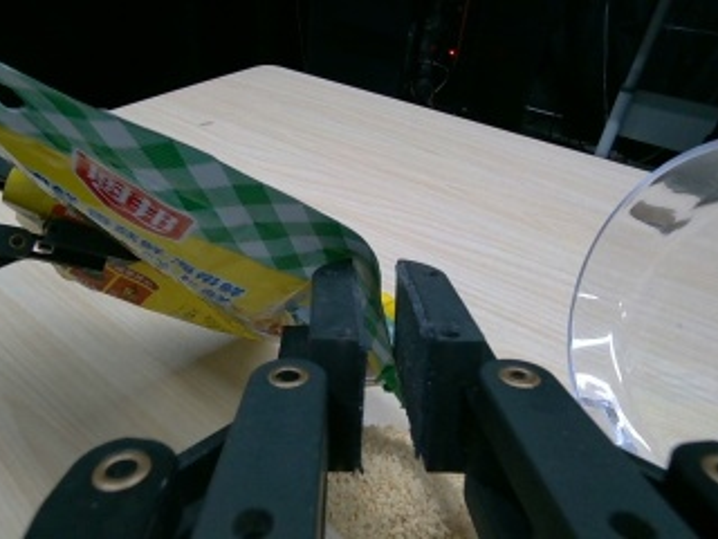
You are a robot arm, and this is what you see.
Please verify whether the lens is less than 94 cm from the spot at (140,122). (Y/N)
Y

Please verify whether the lens is less than 7.5 cm from the spot at (620,239). (Y/N)
N

Please verify whether the lens is less than 40 cm from the spot at (351,120). (Y/N)
N

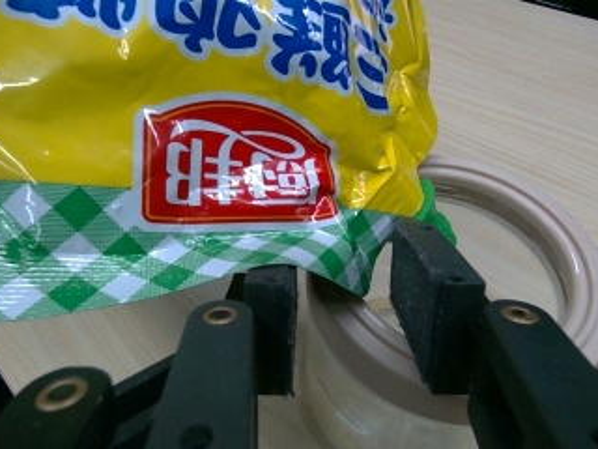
Please verify whether the lens is less than 20 cm from the spot at (14,234). (Y/N)
Y

Please verify whether the lens is less than 10 cm from the spot at (443,405). (Y/N)
Y

Please verify whether the lens is less than 19 cm from the spot at (348,412). (Y/N)
Y

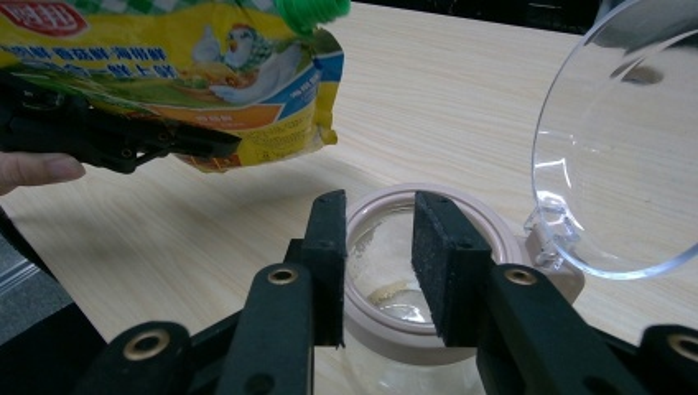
Please verify whether the lens is less than 20 cm from the spot at (116,234). (Y/N)
N

Please verify whether the lens is less than 23 cm from the spot at (578,94). (Y/N)
Y

Please verify whether the lens is less than 40 cm from the spot at (226,91). (Y/N)
Y

